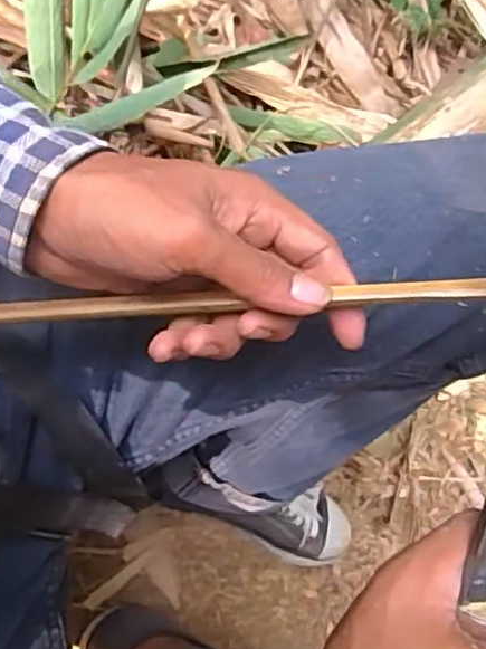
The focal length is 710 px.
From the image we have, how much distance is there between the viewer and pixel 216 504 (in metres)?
0.650

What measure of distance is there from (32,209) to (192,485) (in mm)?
421

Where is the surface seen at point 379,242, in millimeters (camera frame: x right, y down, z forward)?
(74, -43, 373)

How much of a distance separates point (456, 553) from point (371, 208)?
0.194m

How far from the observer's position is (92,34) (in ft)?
2.062

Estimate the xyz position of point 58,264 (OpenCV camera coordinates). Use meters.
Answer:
(-0.072, -0.024, 0.292)

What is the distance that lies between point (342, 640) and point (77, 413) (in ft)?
0.670

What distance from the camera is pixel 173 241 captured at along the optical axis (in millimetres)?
259

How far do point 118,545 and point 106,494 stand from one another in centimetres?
25.0

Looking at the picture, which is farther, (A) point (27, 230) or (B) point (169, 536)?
(B) point (169, 536)

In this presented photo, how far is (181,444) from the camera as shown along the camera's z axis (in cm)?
43.5

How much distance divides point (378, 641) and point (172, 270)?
145 mm

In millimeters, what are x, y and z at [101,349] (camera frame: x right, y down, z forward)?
(-77, 13, 404)

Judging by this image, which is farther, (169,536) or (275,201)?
(169,536)

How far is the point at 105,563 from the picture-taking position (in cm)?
65.0

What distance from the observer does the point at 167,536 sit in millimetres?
690

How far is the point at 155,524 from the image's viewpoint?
0.688 meters

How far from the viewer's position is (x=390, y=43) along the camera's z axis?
41.32 inches

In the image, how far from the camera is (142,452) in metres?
0.429

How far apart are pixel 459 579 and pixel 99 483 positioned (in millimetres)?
243
